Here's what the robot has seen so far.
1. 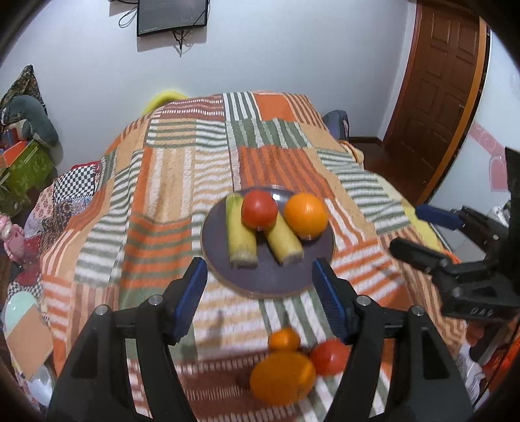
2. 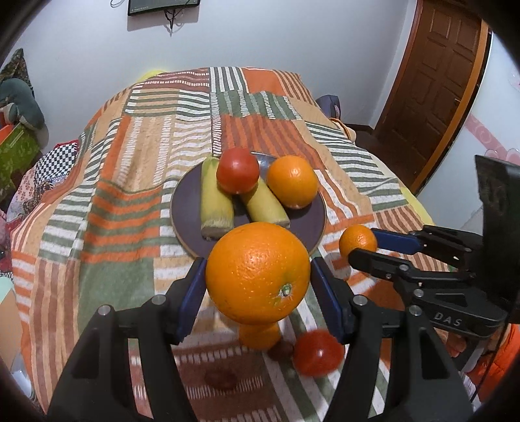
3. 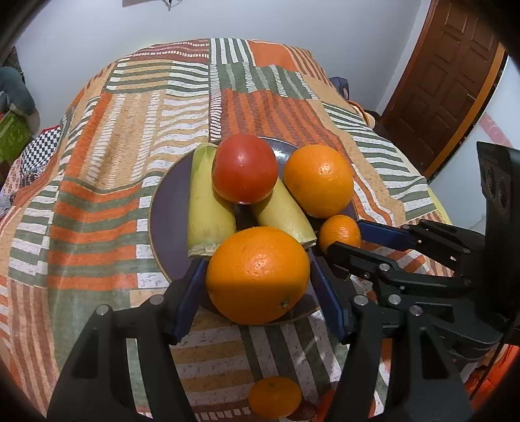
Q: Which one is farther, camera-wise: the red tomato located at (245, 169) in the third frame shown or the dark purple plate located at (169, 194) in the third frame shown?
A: The dark purple plate, I'd say.
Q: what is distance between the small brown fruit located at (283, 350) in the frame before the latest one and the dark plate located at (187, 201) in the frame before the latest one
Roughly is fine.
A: I'd say 0.20 m.
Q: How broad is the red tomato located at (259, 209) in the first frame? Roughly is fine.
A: About 0.05 m.
